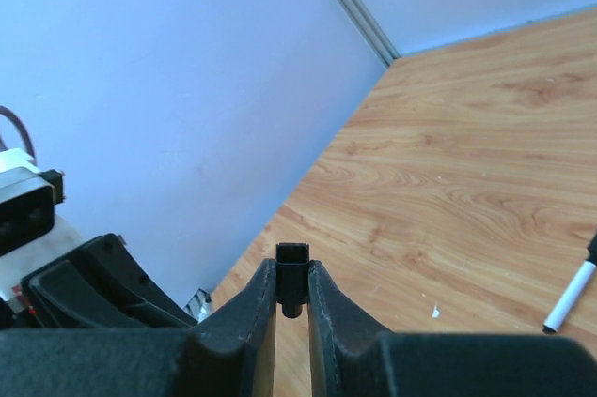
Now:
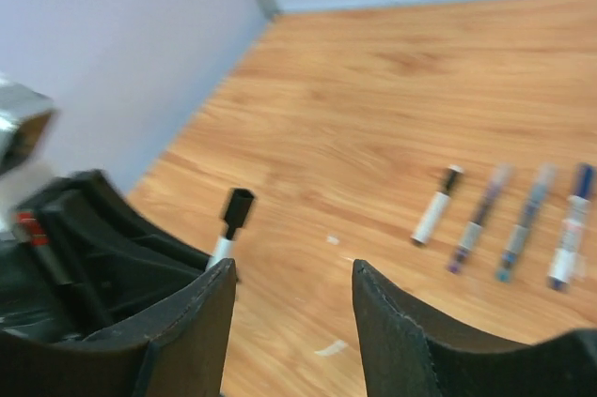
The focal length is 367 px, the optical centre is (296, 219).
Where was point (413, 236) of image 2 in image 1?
[545, 319]
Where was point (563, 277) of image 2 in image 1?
out of view
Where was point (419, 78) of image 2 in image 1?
[560, 107]
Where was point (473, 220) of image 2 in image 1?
out of view
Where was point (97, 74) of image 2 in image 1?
[224, 140]
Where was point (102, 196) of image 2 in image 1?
moved
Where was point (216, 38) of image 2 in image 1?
[333, 93]
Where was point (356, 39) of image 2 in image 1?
[479, 72]
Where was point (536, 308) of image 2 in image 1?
out of view
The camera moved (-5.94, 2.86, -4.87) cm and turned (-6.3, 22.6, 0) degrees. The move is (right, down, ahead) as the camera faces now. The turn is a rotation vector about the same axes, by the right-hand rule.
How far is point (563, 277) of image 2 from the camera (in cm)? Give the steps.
Same point in image 1: out of view, so can't triangulate
Estimated depth ~ 32.6 cm
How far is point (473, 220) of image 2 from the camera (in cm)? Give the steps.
Same point in image 1: out of view, so can't triangulate
Estimated depth ~ 39.5 cm
